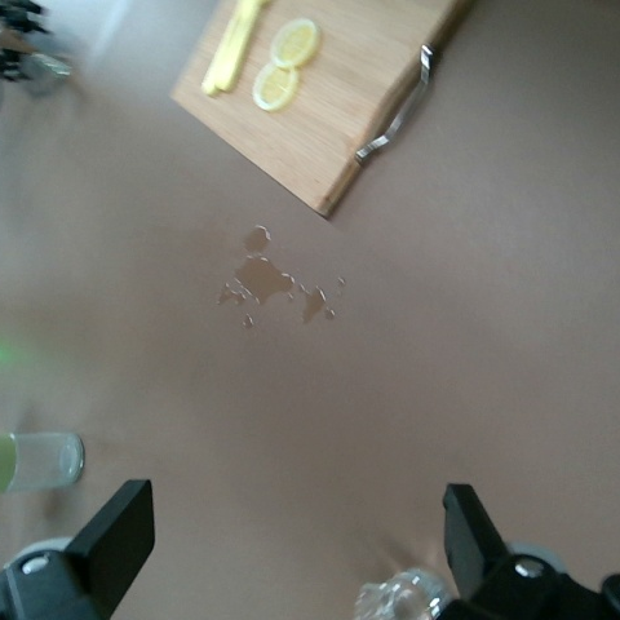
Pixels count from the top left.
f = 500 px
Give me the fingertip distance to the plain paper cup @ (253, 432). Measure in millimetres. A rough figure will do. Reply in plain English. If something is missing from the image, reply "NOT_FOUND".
NOT_FOUND
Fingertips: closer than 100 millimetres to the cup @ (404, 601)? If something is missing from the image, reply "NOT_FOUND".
no
